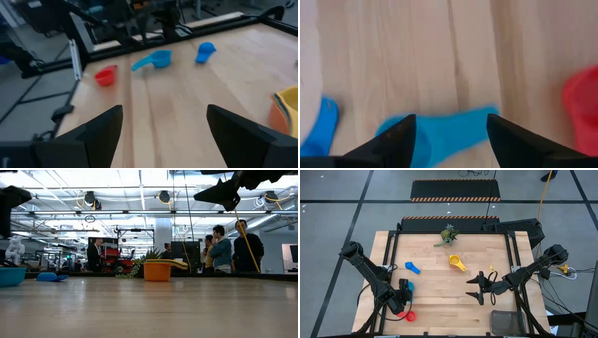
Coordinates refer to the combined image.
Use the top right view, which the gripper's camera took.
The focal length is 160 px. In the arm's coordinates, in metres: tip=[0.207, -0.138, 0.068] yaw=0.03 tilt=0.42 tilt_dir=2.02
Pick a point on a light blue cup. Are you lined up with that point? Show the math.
Light blue cup: at (446, 134)
Where the gripper would land: (459, 112)
Offset right in the image ≈ -0.013 m
Offset up in the image ≈ -0.023 m
Image right, in the arm's axes = (cos(yaw), sin(yaw)) = (cos(0.03), sin(0.03)) = (1.000, 0.030)
Image up, in the arm's axes = (-sin(yaw), cos(yaw)) = (-0.030, 1.000)
Move = offset right × image right + offset up × image up = -0.013 × (1.000, 0.030) + (-0.023) × (-0.030, 1.000) = (-0.012, -0.023) m
Target = tip + move = (0.207, -0.138) + (-0.012, -0.023) = (0.195, -0.161) m
Distance to move = √((-0.012)² + (-0.023)²) = 0.026 m
Lined up (within 0.02 m)? 0.026 ≥ 0.02, so no
